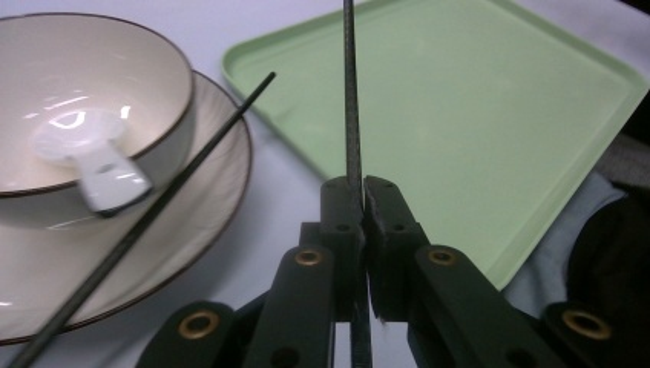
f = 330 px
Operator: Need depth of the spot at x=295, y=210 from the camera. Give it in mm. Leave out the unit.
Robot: 210
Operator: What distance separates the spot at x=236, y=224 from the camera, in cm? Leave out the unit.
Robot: 19.9
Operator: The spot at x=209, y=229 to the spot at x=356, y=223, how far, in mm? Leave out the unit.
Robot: 114
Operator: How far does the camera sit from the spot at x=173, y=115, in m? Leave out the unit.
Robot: 0.171
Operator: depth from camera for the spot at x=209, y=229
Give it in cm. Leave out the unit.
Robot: 17.4
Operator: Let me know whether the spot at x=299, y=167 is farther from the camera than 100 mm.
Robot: Yes.
